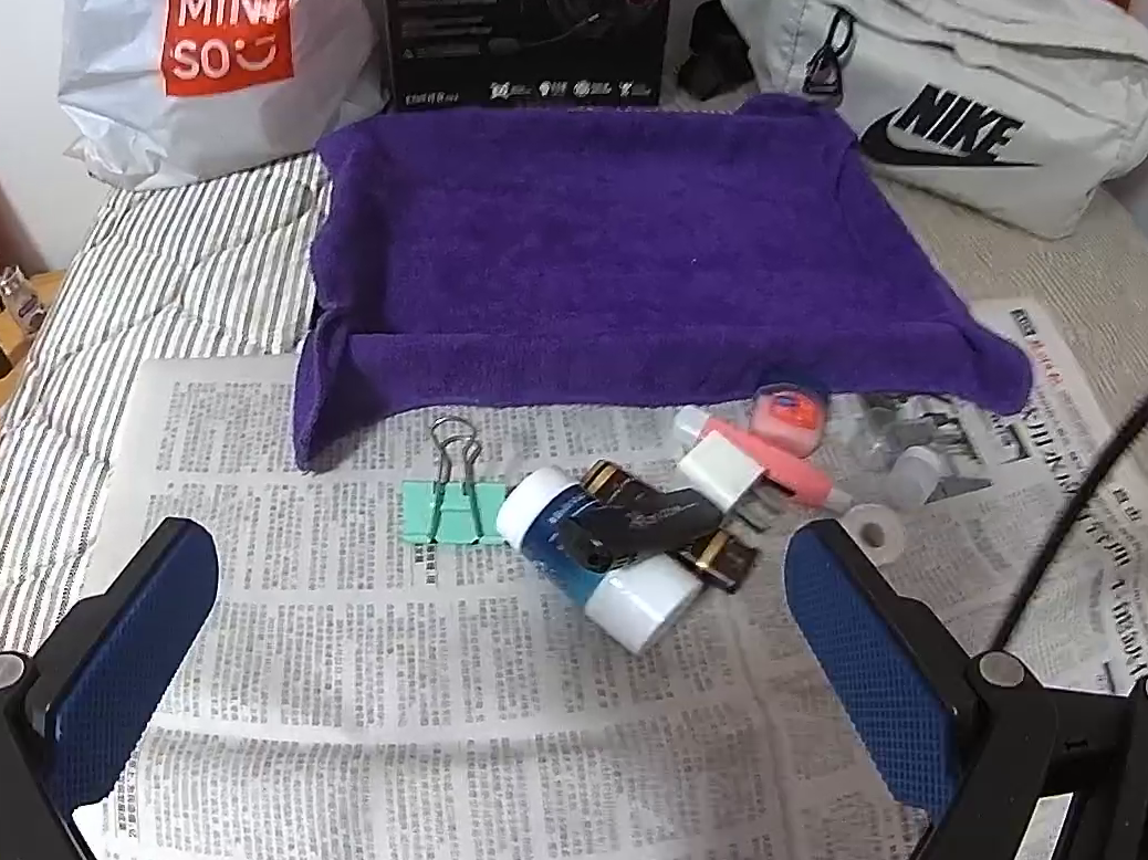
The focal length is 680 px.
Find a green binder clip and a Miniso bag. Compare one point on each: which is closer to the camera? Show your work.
Green binder clip: pixel (454, 500), depth ≈ 27.8 cm
Miniso bag: pixel (205, 2), depth ≈ 35.1 cm
Comparison: 27.8 < 35.1
Closer: green binder clip
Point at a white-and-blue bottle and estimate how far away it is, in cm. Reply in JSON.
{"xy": [638, 611], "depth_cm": 21.3}
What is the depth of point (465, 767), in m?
0.197
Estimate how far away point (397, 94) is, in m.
0.486
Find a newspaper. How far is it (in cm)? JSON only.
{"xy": [469, 758], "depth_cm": 20.0}
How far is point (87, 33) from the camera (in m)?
0.358
